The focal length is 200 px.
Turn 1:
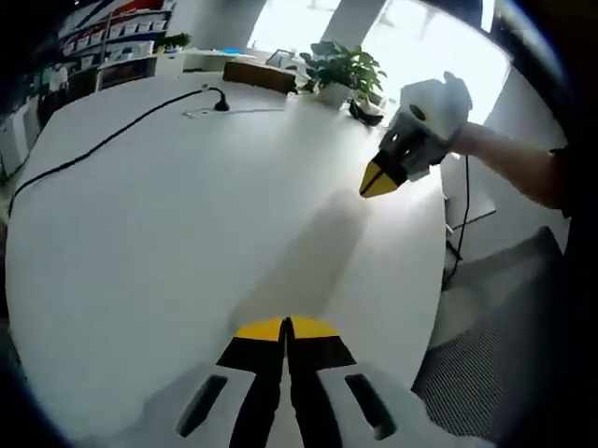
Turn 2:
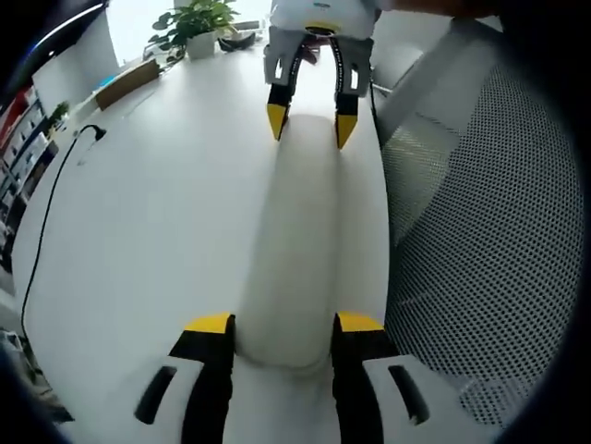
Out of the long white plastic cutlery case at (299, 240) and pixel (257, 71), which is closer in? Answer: the long white plastic cutlery case at (299, 240)
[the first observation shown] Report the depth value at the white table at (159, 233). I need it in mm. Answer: approx. 169 mm
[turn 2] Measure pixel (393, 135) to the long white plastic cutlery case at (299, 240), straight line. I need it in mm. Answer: approx. 249 mm
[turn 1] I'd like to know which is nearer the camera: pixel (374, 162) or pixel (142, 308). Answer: pixel (142, 308)
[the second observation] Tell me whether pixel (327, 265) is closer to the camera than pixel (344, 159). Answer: yes
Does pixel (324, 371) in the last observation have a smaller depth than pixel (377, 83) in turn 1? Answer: yes
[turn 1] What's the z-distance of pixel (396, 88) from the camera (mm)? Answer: approx. 1684 mm
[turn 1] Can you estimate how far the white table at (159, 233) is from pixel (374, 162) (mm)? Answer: approx. 268 mm
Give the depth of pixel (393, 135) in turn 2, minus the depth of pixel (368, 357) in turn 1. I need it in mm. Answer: 88 mm
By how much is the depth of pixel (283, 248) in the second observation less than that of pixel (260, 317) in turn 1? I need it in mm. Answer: 37 mm
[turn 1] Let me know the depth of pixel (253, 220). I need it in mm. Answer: approx. 222 mm
